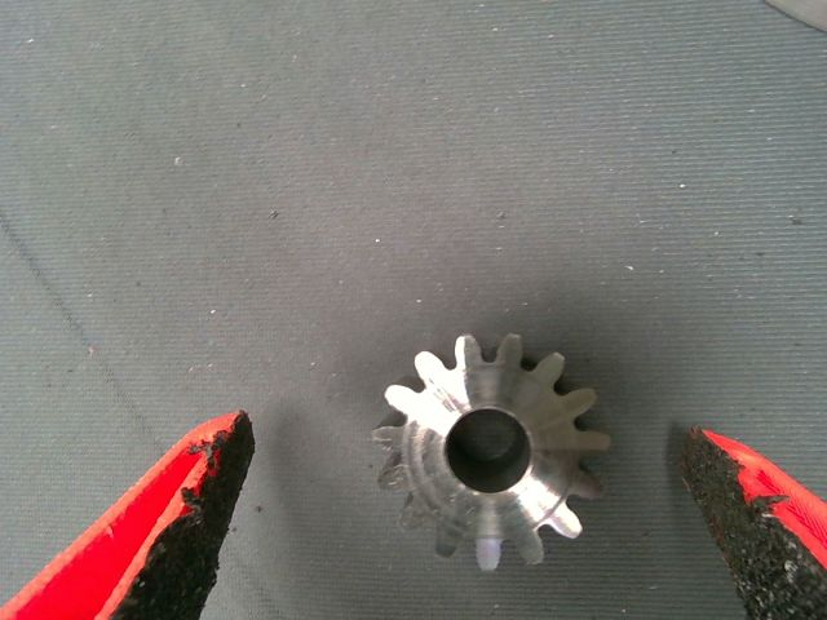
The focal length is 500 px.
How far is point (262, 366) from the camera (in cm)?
11.6
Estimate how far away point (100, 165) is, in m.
0.12
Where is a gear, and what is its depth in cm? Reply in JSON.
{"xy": [486, 448], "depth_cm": 10.6}
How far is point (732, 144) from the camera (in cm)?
10.9
